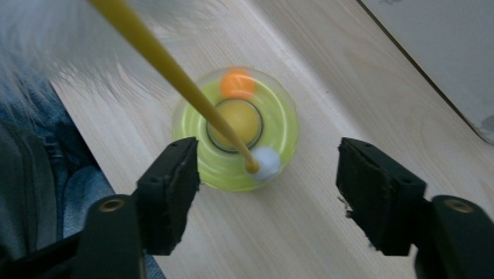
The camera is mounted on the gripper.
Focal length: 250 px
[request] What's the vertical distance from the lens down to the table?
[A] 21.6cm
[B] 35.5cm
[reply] [A] 21.6cm
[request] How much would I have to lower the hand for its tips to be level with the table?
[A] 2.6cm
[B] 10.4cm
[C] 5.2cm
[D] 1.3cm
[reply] [B] 10.4cm
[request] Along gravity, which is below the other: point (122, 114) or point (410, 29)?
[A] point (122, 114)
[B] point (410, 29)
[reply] [A] point (122, 114)
